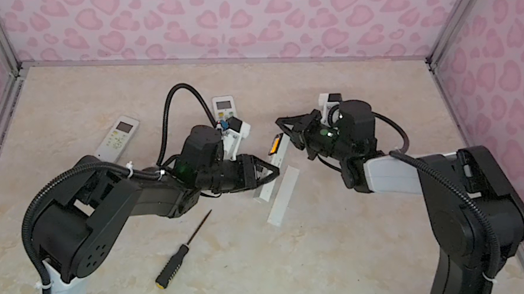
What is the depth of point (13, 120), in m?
1.125
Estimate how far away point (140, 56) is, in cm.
124.9
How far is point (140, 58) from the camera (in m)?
1.250
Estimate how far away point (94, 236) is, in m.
0.515
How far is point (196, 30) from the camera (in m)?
1.180
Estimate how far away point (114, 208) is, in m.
0.531
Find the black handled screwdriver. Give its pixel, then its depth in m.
(173, 267), 0.854 m
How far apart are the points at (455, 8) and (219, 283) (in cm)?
89.6
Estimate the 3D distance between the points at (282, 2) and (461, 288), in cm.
75.4
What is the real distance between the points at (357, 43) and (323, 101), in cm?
36.7
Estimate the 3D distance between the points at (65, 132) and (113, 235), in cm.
58.0
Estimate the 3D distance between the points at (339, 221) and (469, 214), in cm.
42.9
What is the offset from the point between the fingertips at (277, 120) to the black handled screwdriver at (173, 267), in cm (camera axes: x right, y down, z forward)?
-22.3, 27.8, -12.8
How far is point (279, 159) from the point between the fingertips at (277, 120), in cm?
10.5
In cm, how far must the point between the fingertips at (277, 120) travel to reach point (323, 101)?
10.9
